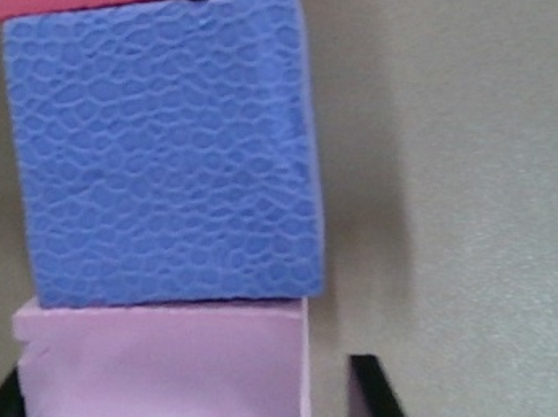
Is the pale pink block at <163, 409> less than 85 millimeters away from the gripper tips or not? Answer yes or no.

Yes.

